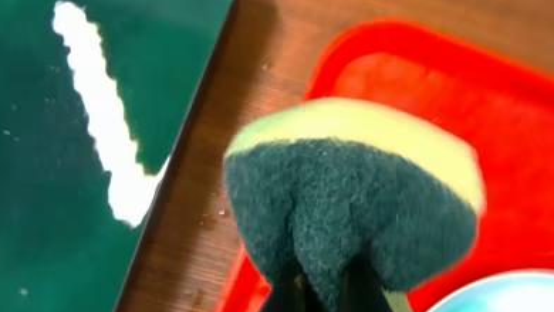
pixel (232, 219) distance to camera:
27.0 cm
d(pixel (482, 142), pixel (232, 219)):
15.5 cm
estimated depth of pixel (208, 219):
27.1 cm
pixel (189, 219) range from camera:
27.2 cm
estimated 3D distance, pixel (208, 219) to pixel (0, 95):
14.6 cm
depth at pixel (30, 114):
28.7 cm
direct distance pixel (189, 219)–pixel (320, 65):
11.6 cm
